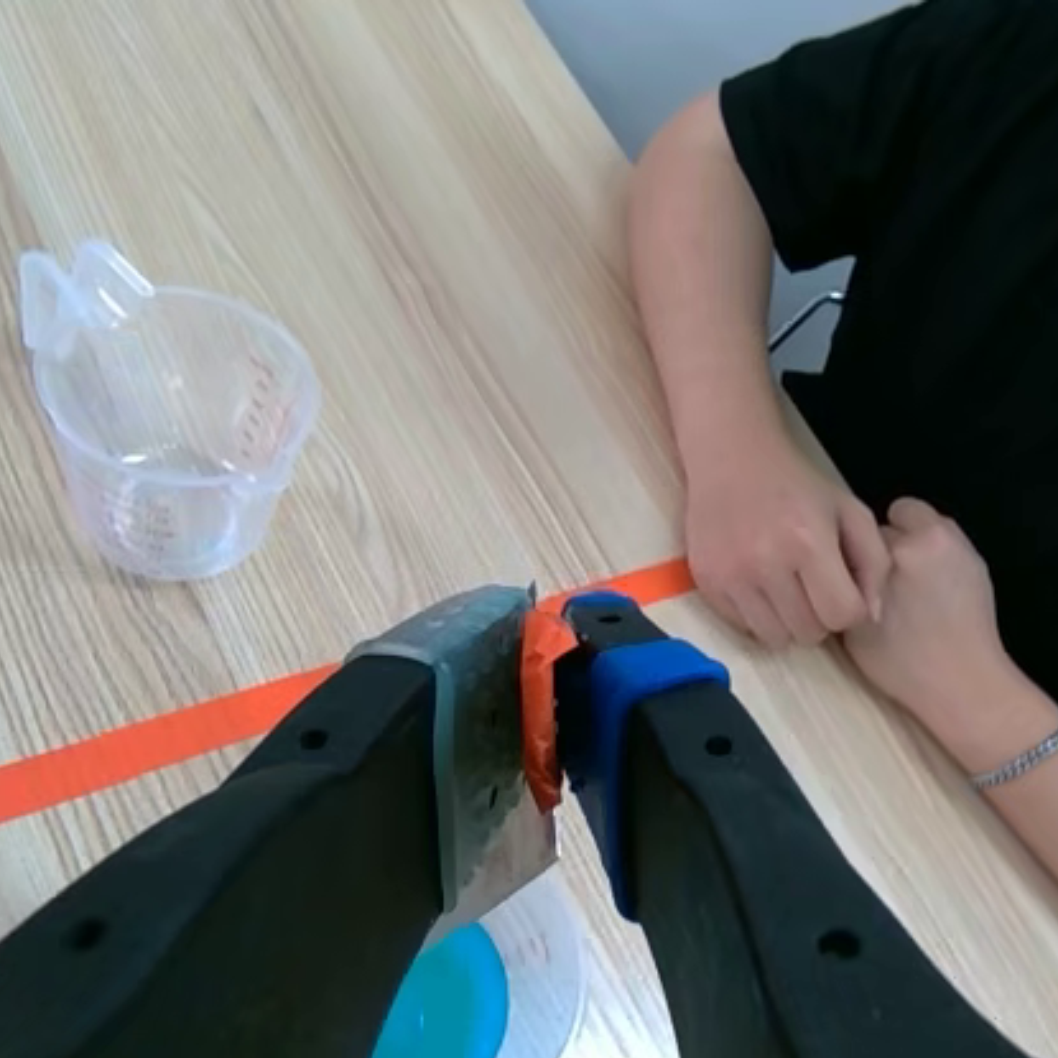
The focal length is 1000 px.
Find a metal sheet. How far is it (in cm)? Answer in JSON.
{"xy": [480, 745], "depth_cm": 11.3}
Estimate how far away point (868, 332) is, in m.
0.644
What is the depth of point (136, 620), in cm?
39.3
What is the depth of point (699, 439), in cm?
55.4
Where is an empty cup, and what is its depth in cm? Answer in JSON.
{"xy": [177, 421], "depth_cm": 42.1}
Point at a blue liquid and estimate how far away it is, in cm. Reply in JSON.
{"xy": [442, 1023], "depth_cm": 35.4}
